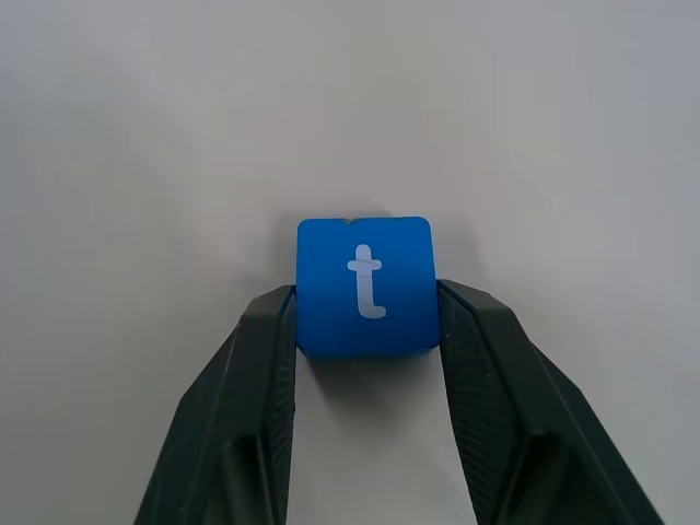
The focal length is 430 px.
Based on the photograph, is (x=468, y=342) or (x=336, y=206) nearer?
(x=468, y=342)

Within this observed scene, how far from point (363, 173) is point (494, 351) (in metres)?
0.082

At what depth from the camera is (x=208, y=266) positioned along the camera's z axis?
0.414 ft

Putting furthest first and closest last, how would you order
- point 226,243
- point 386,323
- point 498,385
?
point 226,243 → point 386,323 → point 498,385

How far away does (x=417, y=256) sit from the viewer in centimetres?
9.8

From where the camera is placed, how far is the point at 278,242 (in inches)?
5.02

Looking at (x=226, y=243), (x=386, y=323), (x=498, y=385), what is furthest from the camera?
(x=226, y=243)

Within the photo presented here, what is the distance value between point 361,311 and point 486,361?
33mm

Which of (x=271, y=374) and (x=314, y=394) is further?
(x=314, y=394)

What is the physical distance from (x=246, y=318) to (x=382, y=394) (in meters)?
0.050

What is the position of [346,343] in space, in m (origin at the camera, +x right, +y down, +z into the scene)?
(0.000, 0.018, 0.093)

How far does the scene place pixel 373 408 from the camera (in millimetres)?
108

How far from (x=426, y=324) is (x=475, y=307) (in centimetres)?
1.9

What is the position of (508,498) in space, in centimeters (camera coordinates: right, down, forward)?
(2.4, 3.5, 6.4)

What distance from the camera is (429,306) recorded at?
0.310ft

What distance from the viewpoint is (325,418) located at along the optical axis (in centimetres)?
10.8

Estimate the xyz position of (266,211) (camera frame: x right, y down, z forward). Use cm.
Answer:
(-2.4, -1.5, 13.1)

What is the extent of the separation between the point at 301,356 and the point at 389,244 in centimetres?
3.9

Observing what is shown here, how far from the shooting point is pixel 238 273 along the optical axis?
0.410ft

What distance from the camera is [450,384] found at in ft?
0.284

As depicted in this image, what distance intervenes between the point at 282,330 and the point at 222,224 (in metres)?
0.065

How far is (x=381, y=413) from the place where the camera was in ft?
0.353
